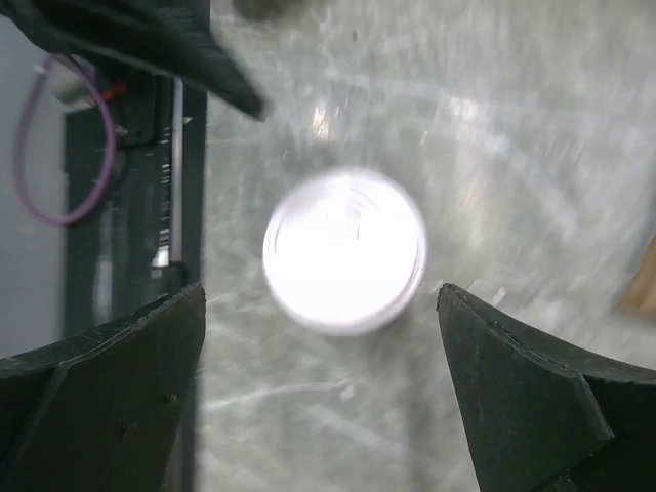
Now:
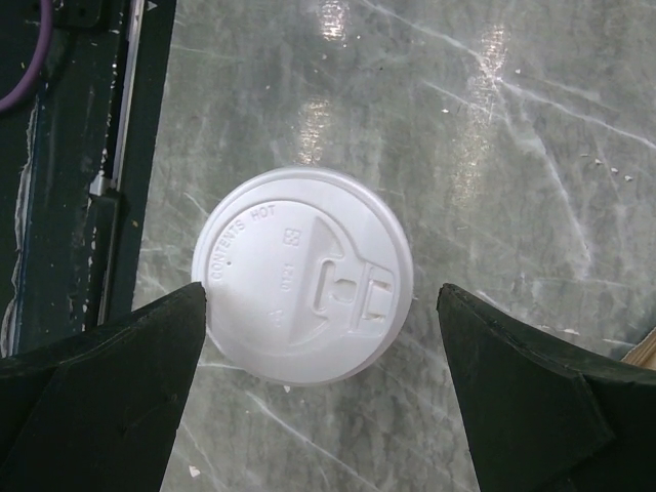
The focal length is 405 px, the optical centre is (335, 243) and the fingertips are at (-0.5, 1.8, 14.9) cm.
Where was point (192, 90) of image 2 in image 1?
[228, 169]
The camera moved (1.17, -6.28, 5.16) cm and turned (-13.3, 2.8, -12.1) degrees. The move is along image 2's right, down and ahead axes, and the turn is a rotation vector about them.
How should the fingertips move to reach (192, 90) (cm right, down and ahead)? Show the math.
In image 1: (228, 169)
Lens distortion: small
Without the rotation = (228, 169) rotated by (13.3, -2.8, 12.1) degrees = (227, 39)
Disparity in y = 39 - 90 = -51 px
Pixels from centre = 39 - 243 = -204 px
Depth = (focal length * move down - pixels from centre * move ahead) / disparity = (405 * (-6.28) - (-204) * 5.16) / (-51) = (-2543.4 - (-1052.64)) / (-51) = -1490.76 / (-51) = 29.2 cm
Right of the camera = (x - centre x) * depth / focal length = (192 - 335) * 29.2 / 405 = -10.3 cm
Down from the camera = (y - centre y) * depth / focal length = (90 - 243) * 29.2 / 405 = -11.0 cm
From the fingertips = (right, down, depth) - fingertips = (-10.3, -11.0, 29.2) - (-0.5, 1.8, 14.9) = (-9.8, -12.8, 14.3) cm
Between the fingers? no
